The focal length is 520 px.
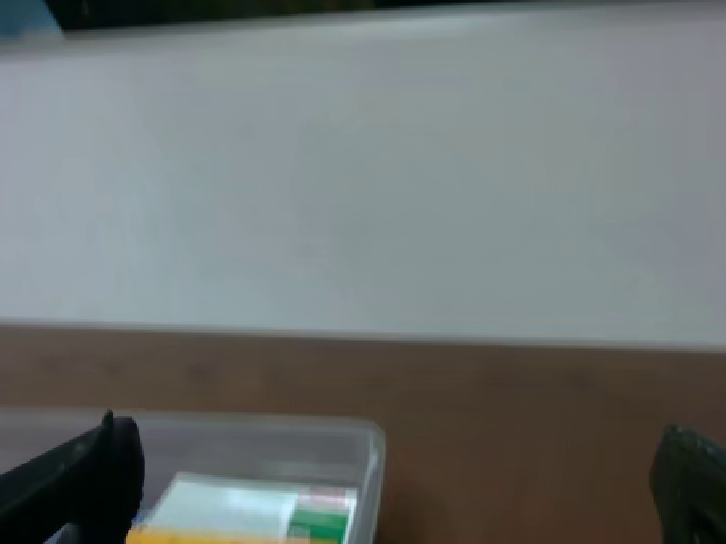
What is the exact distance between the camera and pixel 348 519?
0.298 m

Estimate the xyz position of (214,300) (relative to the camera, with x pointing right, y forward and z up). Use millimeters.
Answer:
(-188, 676, -37)

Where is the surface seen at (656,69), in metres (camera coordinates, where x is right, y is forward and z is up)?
(0.282, 0.478, 0.195)

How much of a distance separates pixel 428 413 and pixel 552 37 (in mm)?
383

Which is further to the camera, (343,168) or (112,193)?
(112,193)

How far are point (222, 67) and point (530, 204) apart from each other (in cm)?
37.0

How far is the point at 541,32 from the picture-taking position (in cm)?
49.3

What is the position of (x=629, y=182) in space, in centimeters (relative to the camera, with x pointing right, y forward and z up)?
(27.2, 51.1, 9.1)

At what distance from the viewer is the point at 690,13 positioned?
1.498ft

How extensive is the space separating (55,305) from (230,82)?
416 millimetres

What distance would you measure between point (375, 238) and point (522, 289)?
6.90 inches

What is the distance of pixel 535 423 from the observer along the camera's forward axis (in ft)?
1.501

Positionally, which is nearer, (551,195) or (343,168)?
(551,195)

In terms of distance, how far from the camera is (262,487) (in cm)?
32.5

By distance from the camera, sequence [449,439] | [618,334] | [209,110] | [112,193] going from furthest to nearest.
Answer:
[112,193] > [209,110] > [618,334] > [449,439]

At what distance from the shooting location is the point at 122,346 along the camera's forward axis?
66.7 centimetres

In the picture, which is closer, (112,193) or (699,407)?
(699,407)

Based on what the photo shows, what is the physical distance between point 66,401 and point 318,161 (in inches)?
14.35

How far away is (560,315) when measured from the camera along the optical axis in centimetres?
56.8

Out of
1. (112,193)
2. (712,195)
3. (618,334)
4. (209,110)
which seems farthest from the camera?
(112,193)

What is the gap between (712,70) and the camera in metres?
0.467

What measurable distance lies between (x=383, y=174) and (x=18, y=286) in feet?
1.816

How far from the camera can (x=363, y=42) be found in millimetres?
538
